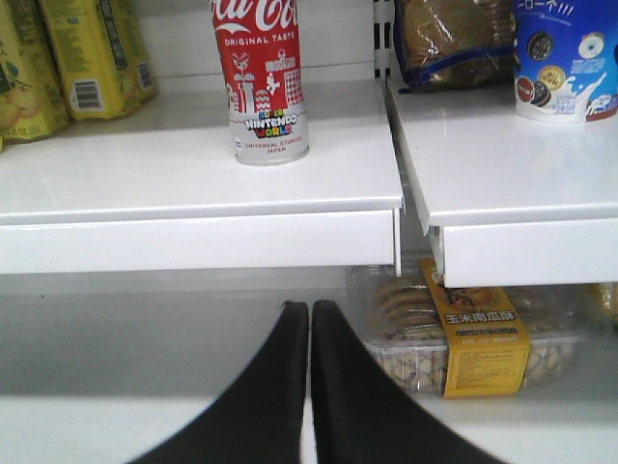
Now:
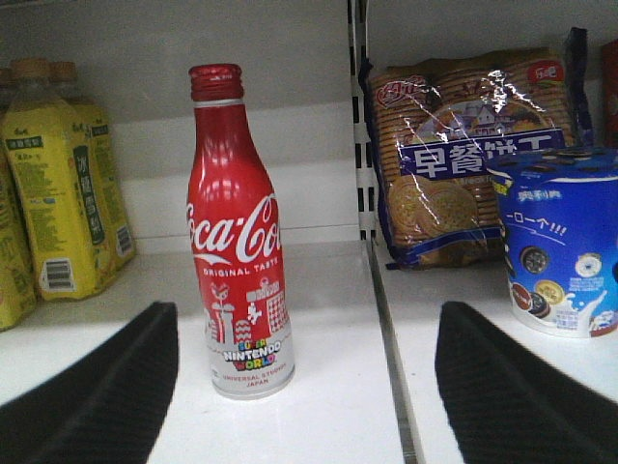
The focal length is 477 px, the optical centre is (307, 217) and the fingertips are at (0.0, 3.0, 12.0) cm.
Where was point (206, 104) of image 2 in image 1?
out of view
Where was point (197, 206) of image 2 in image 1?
out of view
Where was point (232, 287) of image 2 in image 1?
[252, 56]
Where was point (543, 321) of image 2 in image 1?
[542, 109]
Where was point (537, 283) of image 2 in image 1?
[540, 71]
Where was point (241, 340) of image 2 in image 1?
[261, 109]
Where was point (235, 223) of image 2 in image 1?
out of view
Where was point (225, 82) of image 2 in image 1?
out of view
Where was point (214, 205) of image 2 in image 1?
out of view
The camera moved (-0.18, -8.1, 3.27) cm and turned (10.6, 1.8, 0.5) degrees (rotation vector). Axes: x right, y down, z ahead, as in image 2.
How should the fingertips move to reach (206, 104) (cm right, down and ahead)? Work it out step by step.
In image 1: out of view, so can't triangulate
Depth: about 24.5 cm
Right of the camera = (x - centre x) * depth / focal length = (206 - 307) * 24.5 / 477 = -5.2 cm
Down from the camera = (y - centre y) * depth / focal length = (104 - 217) * 24.5 / 477 = -5.8 cm
From the fingertips = (right, down, depth) - fingertips = (-5.2, -5.8, 24.5) - (0.0, 3.0, 12.0) = (-5.2, -8.8, 12.5) cm
If I closed now, would that point be between the fingertips? no
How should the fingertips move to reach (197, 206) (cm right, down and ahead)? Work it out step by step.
In image 1: out of view, so can't triangulate
Depth: about 25.7 cm
Right of the camera = (x - centre x) * depth / focal length = (197 - 307) * 25.7 / 477 = -5.9 cm
Down from the camera = (y - centre y) * depth / focal length = (206 - 217) * 25.7 / 477 = -0.6 cm
From the fingertips = (right, down, depth) - fingertips = (-5.9, -0.6, 25.7) - (0.0, 3.0, 12.0) = (-5.9, -3.6, 13.7) cm
If I closed now, would that point be between the fingertips? no
